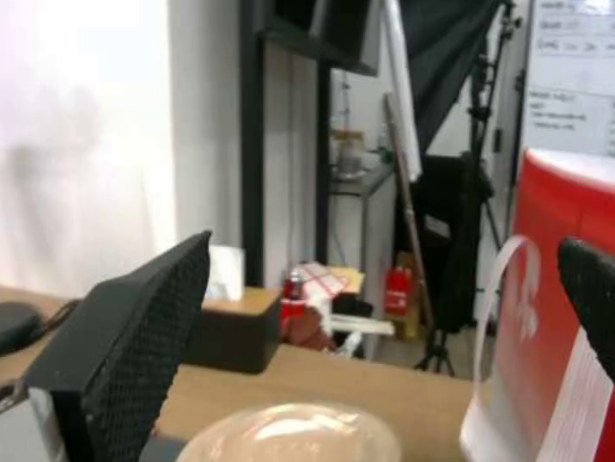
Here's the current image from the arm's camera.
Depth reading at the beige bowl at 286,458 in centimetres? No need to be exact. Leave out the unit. 43
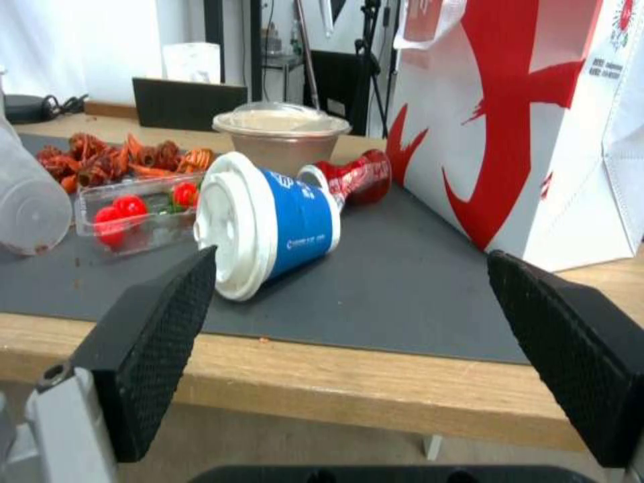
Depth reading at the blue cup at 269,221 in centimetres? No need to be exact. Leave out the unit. 24
